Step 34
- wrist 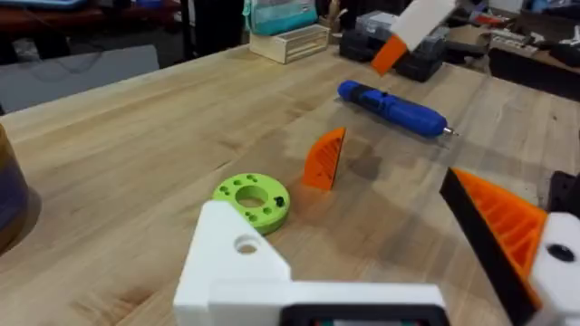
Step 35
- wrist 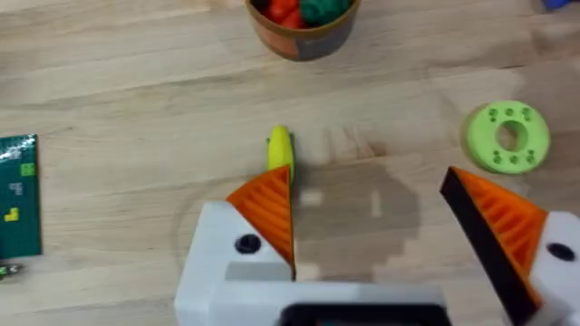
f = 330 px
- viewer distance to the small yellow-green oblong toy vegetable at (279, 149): 0.398 m
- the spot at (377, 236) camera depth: 0.412 m
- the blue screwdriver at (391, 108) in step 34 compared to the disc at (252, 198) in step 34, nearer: the disc
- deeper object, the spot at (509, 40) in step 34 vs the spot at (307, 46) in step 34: the spot at (509, 40) in step 34
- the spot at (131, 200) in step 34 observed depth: 0.386 m
